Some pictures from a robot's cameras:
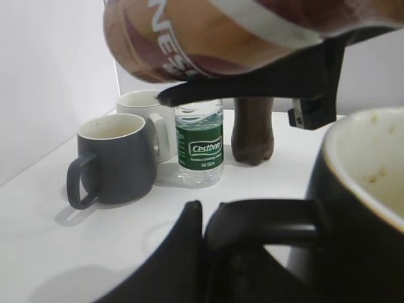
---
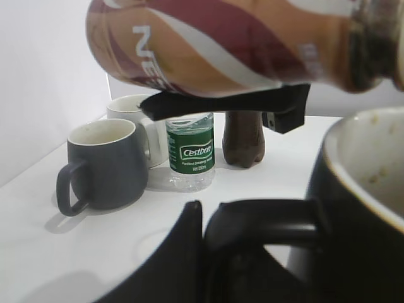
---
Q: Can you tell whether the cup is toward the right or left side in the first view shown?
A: left
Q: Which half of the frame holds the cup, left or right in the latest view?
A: left
